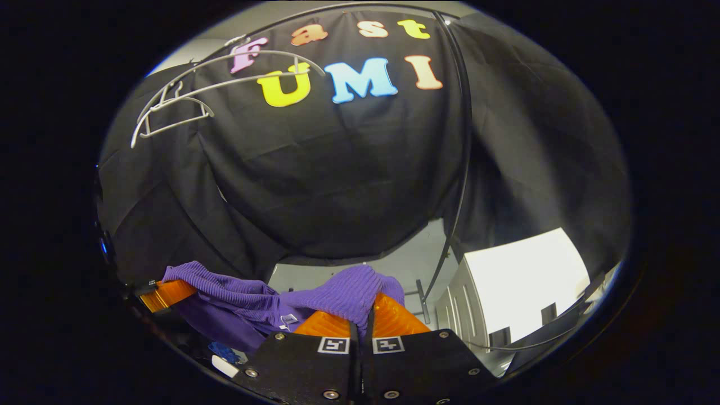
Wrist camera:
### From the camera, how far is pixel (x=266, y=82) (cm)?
70.9 centimetres

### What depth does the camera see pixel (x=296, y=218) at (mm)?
1131 millimetres

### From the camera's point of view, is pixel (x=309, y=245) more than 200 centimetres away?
no

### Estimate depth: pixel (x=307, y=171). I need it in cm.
100.5 centimetres

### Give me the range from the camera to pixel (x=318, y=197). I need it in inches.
42.5 inches

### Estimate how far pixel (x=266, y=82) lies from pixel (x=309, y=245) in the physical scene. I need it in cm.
129.7 centimetres

